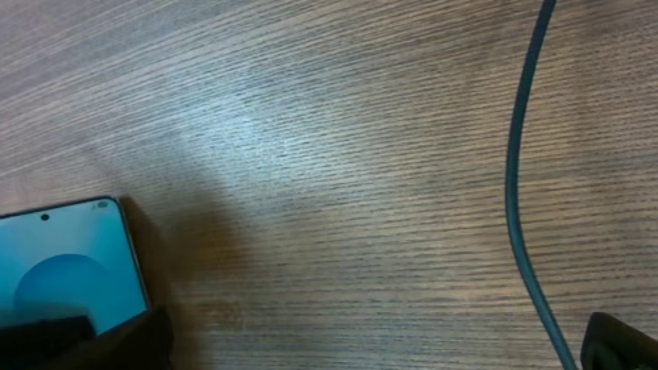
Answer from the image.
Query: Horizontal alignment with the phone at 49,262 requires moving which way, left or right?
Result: Left
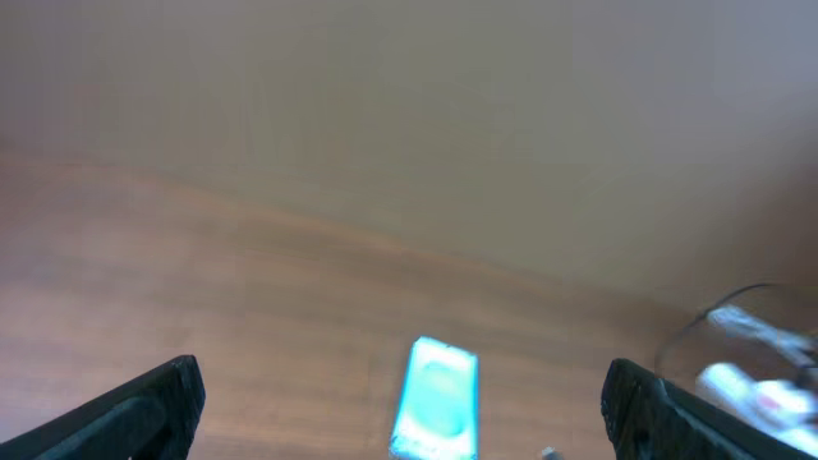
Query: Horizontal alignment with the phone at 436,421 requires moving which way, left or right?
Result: Right
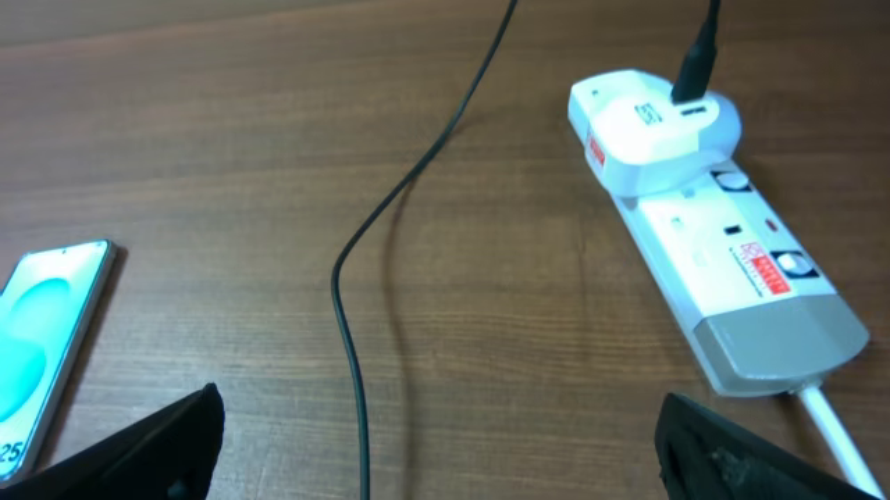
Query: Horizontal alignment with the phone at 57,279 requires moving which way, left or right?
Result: Left
